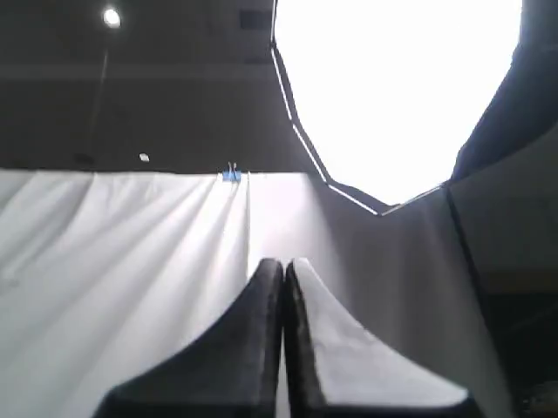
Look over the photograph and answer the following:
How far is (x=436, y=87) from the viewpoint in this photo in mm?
630

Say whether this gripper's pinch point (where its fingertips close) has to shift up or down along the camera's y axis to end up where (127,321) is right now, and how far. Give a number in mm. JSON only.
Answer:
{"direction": "down", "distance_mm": 220}

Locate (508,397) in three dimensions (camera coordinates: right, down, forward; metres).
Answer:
(0.413, 0.375, 0.779)

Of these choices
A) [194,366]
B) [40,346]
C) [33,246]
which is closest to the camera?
[194,366]

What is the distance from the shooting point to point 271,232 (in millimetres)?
978

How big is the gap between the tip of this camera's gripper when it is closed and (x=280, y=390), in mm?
696

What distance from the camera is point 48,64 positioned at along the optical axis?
247.4 cm

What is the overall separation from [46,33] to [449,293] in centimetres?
244.5

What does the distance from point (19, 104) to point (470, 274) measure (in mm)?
2685

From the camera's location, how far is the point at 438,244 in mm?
981

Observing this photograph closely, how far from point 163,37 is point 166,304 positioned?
1.90 meters

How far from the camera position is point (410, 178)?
78.1 cm

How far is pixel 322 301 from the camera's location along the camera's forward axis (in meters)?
0.09

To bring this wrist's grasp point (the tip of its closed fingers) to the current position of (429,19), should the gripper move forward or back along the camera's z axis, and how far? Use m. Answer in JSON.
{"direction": "forward", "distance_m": 0.471}

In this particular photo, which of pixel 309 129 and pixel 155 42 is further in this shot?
pixel 155 42

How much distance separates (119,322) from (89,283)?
0.363 feet

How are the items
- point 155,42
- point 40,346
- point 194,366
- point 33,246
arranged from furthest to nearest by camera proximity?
point 155,42 > point 33,246 > point 40,346 > point 194,366

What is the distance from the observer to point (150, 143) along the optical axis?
275.9 centimetres

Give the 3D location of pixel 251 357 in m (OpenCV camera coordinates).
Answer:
(-0.004, 0.026, 0.067)

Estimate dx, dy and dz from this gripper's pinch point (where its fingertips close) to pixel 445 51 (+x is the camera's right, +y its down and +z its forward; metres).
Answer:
(0.224, -0.220, 0.465)

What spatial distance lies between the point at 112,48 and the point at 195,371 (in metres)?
2.66

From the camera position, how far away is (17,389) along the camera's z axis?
2.403 ft

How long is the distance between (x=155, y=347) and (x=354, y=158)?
543mm

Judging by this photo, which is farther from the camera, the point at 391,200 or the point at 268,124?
the point at 268,124

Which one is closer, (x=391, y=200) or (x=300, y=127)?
(x=391, y=200)

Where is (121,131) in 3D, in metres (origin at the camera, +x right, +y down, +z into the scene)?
(-0.987, -0.362, 2.711)

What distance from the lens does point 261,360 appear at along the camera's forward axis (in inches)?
2.60
